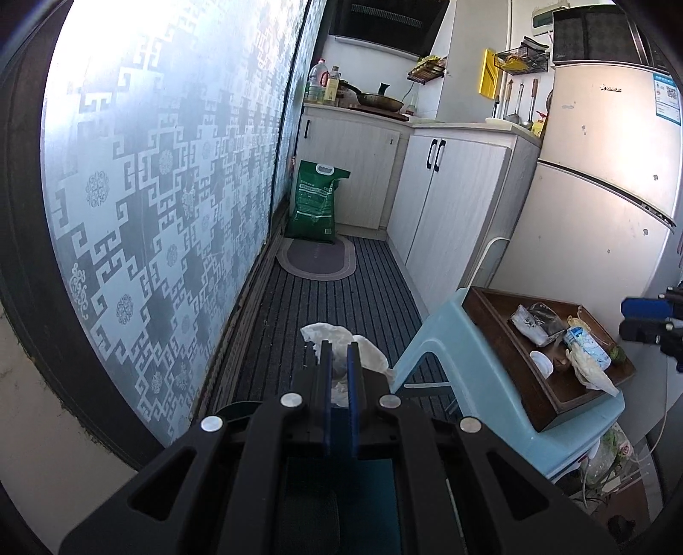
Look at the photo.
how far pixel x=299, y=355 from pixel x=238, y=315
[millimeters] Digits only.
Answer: 208
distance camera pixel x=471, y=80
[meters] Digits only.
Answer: 1.029
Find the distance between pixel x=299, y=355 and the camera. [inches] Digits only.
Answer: 28.5
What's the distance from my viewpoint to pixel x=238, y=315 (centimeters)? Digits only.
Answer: 65.6
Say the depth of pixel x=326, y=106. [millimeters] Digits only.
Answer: 1145
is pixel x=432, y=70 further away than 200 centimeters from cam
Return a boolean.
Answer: False
